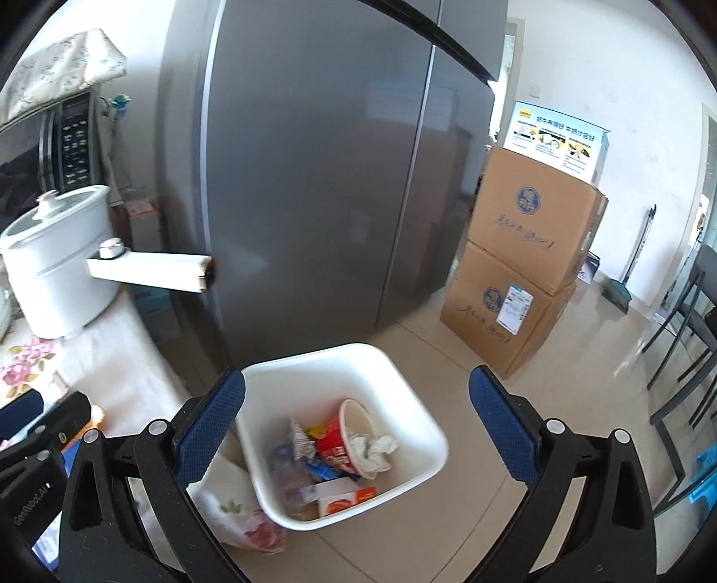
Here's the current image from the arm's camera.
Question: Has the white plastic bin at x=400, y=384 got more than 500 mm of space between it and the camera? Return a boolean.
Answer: False

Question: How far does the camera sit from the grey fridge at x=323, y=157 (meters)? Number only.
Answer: 0.364

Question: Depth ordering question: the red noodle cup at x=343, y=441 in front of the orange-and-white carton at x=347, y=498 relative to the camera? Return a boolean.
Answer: False

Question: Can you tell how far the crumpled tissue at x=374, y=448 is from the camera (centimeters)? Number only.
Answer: 38.1

